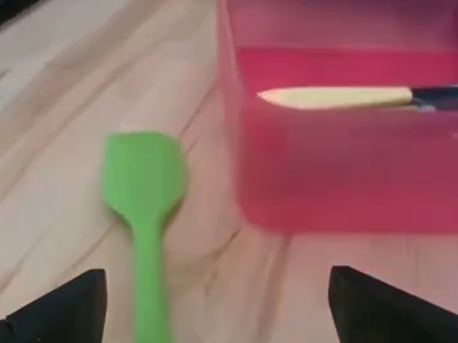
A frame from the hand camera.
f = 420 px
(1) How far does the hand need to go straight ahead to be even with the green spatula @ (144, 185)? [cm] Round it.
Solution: 9
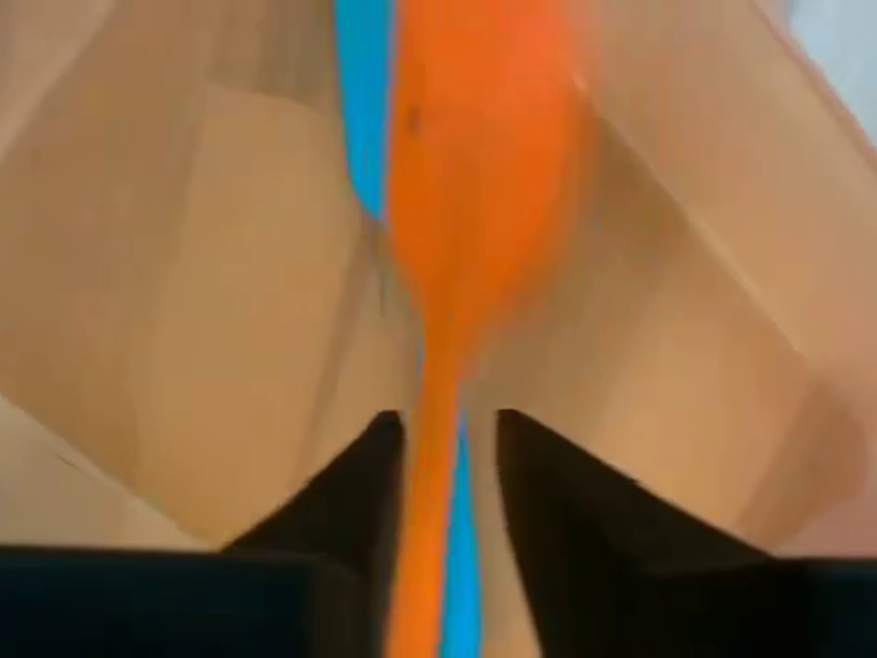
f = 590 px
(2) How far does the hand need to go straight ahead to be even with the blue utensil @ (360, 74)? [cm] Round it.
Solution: 5
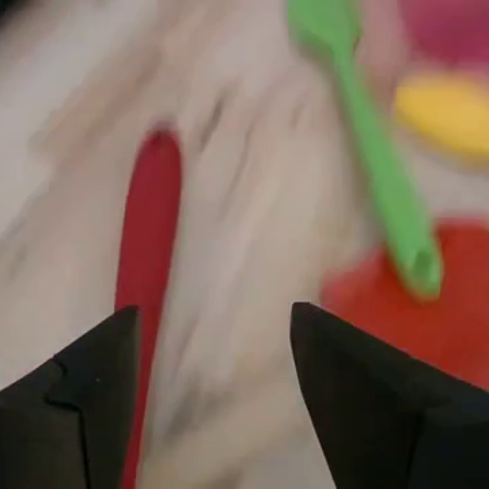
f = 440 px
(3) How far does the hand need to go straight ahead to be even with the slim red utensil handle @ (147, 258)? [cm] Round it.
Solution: 7
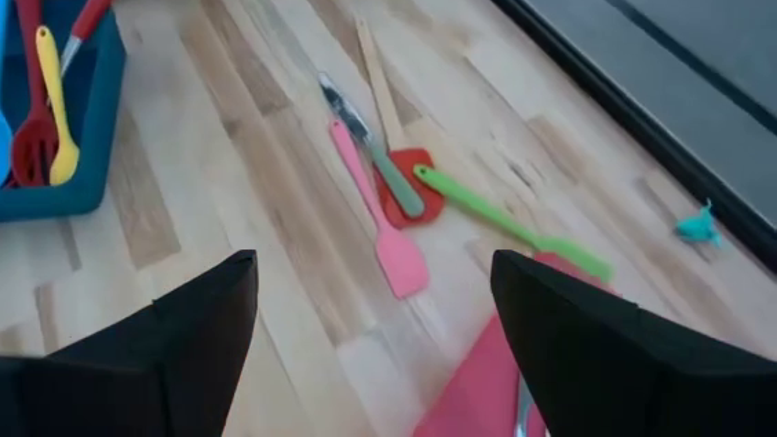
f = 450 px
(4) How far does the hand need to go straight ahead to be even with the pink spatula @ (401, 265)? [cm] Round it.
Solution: 27
